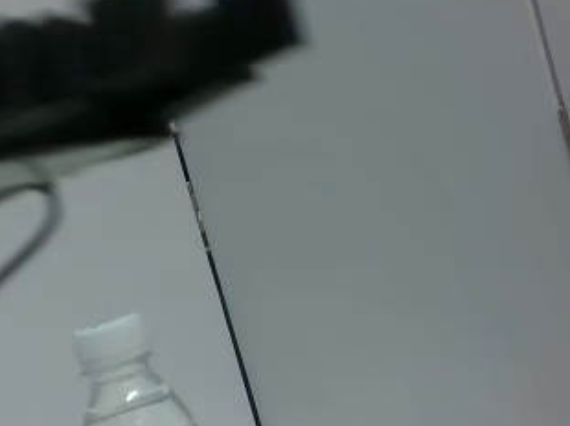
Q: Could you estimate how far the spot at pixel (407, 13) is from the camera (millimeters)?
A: The camera is 694 mm from the spot at pixel (407, 13).
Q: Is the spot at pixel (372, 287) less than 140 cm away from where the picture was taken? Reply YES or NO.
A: YES
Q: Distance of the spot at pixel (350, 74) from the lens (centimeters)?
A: The camera is 75.3 cm from the spot at pixel (350, 74).
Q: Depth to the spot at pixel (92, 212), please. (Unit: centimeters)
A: Roughly 91.5 cm.
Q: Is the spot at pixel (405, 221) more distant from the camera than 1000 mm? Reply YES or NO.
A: NO
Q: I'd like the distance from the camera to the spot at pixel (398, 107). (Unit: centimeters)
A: About 72.4 cm.
